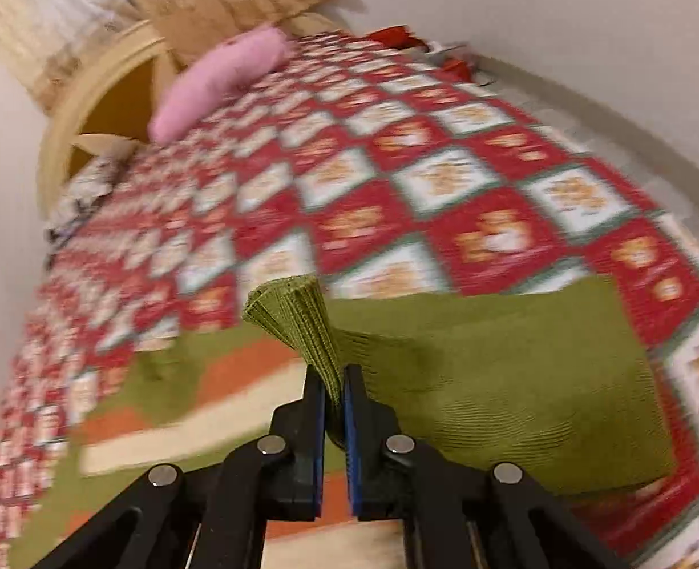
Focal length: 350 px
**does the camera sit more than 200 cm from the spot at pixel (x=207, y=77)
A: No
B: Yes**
A

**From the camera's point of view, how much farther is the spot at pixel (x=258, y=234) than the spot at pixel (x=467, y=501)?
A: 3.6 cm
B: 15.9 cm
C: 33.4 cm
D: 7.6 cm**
C

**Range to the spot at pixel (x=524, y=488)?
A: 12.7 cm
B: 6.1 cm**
B

